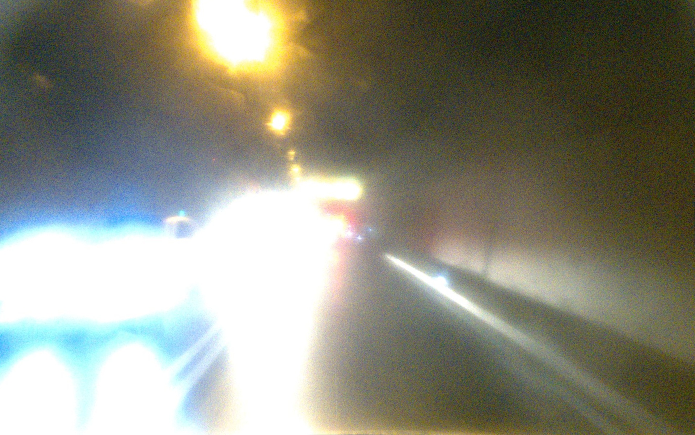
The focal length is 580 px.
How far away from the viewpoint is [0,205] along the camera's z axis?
11.7 m

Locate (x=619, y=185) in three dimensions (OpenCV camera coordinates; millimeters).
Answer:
(3560, -364, 7809)

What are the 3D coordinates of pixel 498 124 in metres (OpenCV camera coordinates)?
(3.19, -1.86, 12.80)

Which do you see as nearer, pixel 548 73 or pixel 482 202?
pixel 548 73

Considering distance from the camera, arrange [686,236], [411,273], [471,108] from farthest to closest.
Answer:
[411,273] → [471,108] → [686,236]

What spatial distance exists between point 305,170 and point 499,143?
6428 centimetres

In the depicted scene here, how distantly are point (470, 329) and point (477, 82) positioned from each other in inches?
262

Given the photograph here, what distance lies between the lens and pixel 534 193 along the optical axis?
10.8 meters

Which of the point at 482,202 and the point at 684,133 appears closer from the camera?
the point at 684,133

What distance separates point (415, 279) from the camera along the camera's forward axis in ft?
46.8

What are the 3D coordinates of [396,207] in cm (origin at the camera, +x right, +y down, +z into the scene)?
(569, -85, 7711)

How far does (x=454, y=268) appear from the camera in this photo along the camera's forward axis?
621 inches

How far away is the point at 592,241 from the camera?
8444mm

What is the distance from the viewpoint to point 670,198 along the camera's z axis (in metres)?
6.63

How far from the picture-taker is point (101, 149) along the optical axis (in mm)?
16688

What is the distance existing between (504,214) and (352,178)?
6451 cm

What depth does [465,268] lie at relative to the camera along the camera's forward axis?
15160 millimetres

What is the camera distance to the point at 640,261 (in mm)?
7119

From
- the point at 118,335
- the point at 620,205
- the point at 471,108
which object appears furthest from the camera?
the point at 471,108

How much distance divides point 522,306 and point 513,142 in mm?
3511

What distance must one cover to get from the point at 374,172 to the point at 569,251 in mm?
68164

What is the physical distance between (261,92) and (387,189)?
2377 inches

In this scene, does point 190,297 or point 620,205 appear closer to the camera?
point 620,205
